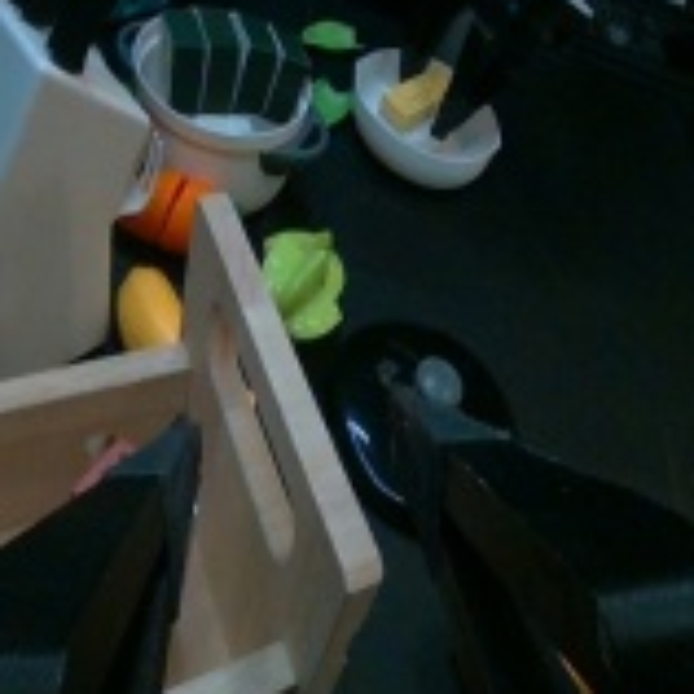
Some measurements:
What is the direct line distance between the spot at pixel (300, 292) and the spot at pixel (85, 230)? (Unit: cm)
12.2 centimetres
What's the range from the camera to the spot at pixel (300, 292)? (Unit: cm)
38.4 centimetres
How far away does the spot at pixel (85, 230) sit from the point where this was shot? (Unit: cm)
30.9 centimetres
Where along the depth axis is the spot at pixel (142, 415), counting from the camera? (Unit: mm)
283 millimetres
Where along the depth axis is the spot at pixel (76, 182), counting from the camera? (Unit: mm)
292 millimetres
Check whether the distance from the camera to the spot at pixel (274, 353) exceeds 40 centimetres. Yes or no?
no
